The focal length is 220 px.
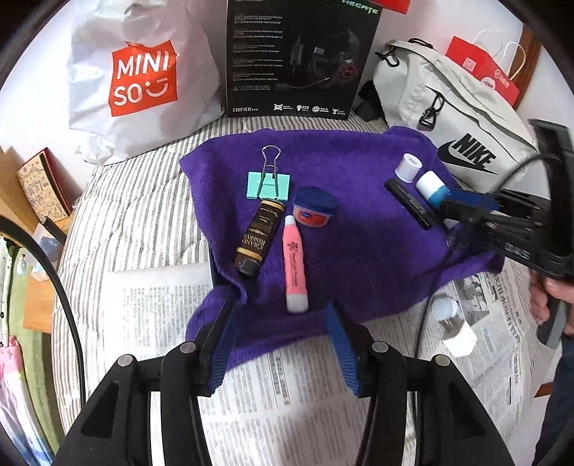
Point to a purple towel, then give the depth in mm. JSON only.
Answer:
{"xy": [359, 215], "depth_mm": 222}

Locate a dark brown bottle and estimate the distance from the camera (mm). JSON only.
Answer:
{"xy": [259, 237], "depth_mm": 187}

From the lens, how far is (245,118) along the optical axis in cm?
30.5

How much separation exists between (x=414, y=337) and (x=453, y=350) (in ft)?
0.172

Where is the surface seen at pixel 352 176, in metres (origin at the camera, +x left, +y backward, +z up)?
(-0.084, -0.251, 0.089)

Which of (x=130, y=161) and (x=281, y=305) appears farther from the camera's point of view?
(x=130, y=161)

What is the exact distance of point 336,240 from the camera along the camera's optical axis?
204mm

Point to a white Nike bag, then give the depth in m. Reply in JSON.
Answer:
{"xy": [452, 118], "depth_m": 0.224}

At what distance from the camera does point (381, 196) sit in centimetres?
24.0

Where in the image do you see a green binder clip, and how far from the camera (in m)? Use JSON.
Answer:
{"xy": [268, 184], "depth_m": 0.212}

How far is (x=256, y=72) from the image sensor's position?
0.237 metres

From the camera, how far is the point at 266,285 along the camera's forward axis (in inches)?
7.00

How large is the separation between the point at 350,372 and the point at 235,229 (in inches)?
6.12

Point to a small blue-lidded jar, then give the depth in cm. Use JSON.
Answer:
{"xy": [315, 207], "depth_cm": 18.2}

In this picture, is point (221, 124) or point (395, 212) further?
point (221, 124)

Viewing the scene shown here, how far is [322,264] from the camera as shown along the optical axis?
19.1 cm

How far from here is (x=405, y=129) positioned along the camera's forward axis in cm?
27.4

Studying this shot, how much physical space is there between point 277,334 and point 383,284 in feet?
0.363

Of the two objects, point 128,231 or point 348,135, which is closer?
point 128,231

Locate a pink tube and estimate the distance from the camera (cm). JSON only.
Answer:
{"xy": [295, 264], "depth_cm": 17.6}

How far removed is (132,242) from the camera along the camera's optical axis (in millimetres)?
189

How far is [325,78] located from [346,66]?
0.127 ft

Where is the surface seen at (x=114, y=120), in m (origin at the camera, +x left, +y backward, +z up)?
(0.205, -0.172, 0.155)
